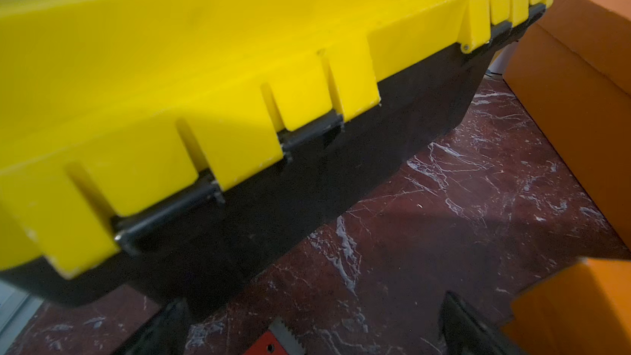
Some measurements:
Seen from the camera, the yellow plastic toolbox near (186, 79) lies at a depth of eight centimetres.
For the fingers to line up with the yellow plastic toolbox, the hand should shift four centimetres to the left.
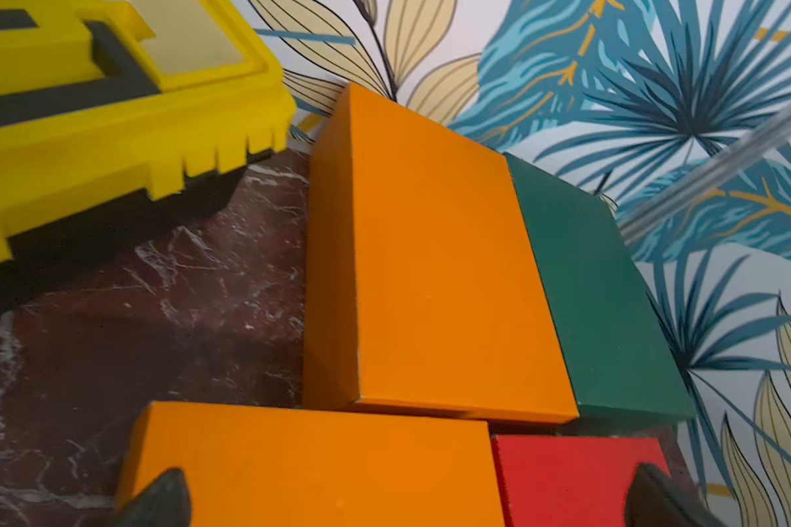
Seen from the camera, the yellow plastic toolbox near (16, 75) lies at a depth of twenty-four centimetres.
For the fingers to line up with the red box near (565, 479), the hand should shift fourteen centimetres to the right.
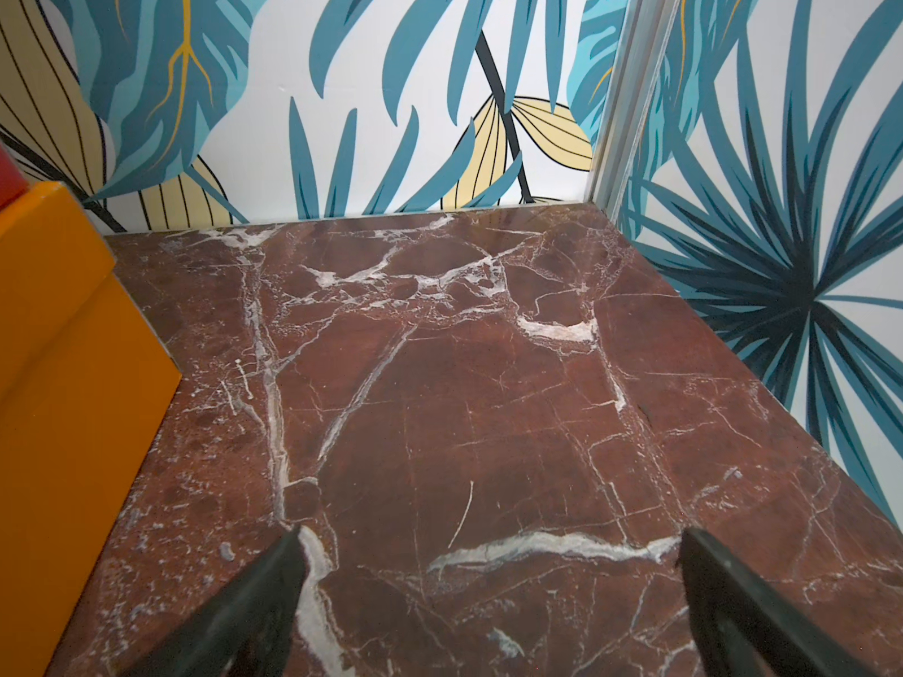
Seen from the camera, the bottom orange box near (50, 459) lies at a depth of fifteen centimetres.
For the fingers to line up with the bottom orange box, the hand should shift eighteen centimetres to the left.
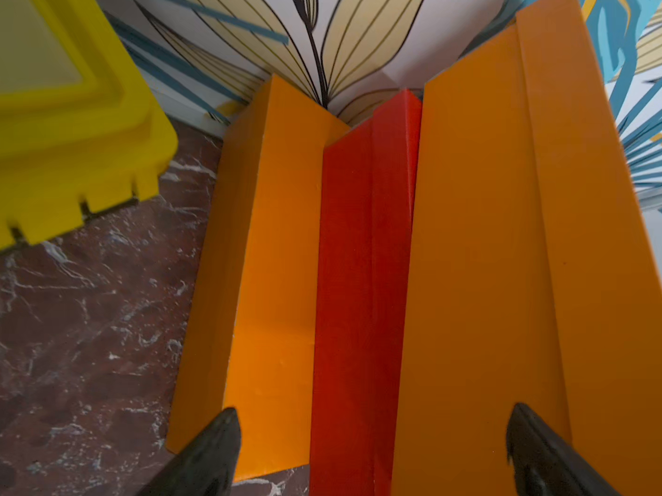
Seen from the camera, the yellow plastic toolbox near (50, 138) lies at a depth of fourteen centimetres.
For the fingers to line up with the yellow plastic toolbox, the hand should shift fourteen centimetres to the left.
